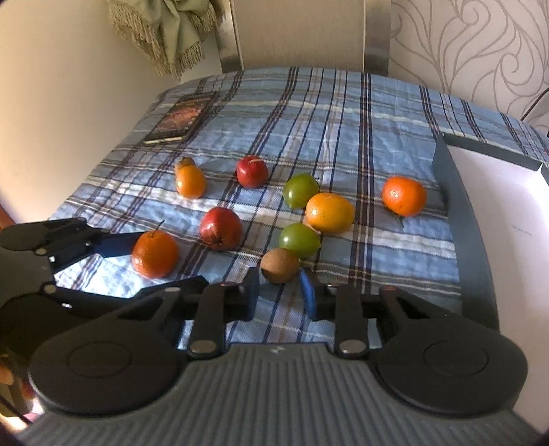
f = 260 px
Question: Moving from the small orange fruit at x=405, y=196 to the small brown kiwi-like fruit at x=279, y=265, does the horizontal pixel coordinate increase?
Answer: No

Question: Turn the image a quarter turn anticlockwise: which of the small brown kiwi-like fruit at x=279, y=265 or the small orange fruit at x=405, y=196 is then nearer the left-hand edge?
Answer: The small orange fruit

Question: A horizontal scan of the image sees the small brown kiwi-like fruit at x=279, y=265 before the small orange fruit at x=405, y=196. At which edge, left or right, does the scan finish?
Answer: Right

